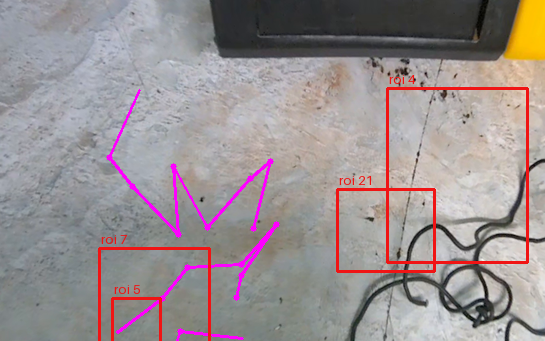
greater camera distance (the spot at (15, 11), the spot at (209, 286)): spot at (15, 11)
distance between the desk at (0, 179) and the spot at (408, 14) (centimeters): 16
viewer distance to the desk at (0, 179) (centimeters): 19
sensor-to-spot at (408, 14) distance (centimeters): 16
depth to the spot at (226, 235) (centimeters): 18
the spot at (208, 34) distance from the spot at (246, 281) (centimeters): 10
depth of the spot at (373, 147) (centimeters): 19
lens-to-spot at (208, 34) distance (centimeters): 20
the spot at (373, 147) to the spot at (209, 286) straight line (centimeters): 9
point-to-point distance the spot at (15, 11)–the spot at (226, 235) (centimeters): 12
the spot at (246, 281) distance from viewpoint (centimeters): 18
